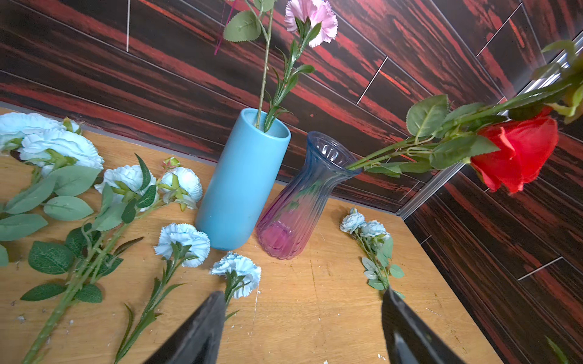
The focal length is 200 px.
Leaving out the nearer of the red rose located at x=527, y=139 and the blue vase located at x=253, y=152 to the camera, is the blue vase located at x=253, y=152 the one left? -> Yes
If this photo were flipped top-to-bottom, would the red rose located at x=527, y=139 be to the left or right of the purple vase located at x=284, y=229? -> Right
Which image direction, right or left, takes a centred tool away from the red rose located at x=527, y=139? -> Left
Reading the image from its top edge downward, does the purple vase located at x=284, y=229 come after the red rose located at x=527, y=139? -> Yes
Would the blue vase located at x=253, y=152 need a longer hook than the red rose located at x=527, y=139 to pull it in to the camera? -> Yes
